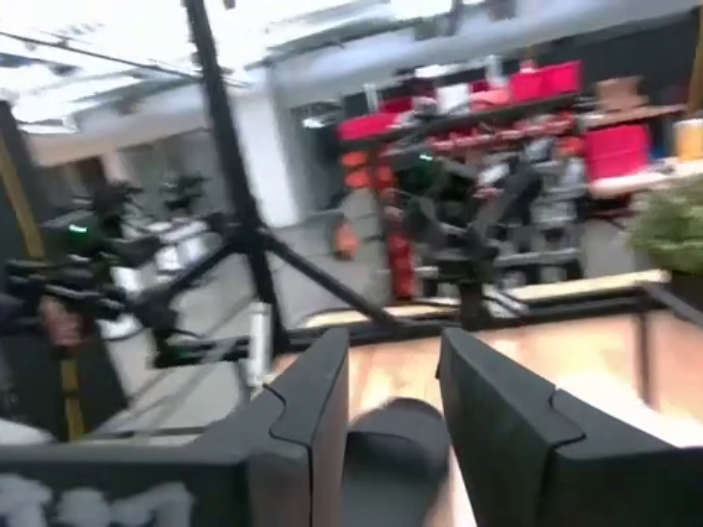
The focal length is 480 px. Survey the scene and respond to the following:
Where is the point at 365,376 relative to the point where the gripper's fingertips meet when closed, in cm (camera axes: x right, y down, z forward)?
(1.2, 15.8, 63.0)

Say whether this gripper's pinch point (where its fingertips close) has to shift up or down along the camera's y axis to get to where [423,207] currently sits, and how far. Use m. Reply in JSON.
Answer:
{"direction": "up", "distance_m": 0.092}

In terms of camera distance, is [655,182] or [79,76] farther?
[79,76]

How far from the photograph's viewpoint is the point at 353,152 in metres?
2.79

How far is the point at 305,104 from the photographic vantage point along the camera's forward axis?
16.083ft

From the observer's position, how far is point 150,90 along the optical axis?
4.52m

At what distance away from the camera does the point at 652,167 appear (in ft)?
7.54

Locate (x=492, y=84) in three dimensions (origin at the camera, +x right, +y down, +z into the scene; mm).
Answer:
(671, -852, 2257)

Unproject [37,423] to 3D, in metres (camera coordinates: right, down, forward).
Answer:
(-1.409, 0.719, 2.084)

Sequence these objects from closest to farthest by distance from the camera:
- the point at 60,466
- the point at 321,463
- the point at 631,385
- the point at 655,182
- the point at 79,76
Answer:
the point at 60,466 → the point at 321,463 → the point at 631,385 → the point at 655,182 → the point at 79,76

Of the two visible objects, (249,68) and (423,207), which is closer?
(423,207)

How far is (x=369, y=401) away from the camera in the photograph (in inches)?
26.29

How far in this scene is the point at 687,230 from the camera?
2.049 ft

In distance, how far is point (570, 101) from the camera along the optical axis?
2.13 meters

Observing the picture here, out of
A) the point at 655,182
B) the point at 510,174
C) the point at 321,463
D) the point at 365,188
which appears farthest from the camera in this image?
the point at 365,188

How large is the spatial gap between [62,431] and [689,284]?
2.48 m

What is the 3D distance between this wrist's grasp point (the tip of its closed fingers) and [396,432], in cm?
32.8

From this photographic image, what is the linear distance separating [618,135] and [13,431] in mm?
2587

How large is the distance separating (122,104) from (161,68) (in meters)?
0.56

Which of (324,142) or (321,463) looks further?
(324,142)

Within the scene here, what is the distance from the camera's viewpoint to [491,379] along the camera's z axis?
0.255 ft

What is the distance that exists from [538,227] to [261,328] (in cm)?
185.4

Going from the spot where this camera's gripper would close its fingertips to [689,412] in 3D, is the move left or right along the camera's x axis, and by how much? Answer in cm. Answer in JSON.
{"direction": "right", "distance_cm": 35.5}

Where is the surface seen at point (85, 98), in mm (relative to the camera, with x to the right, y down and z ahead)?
(-2552, -1582, 4492)

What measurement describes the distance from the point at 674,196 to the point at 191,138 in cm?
458.9

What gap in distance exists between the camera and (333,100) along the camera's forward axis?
4859mm

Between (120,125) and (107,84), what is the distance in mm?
384
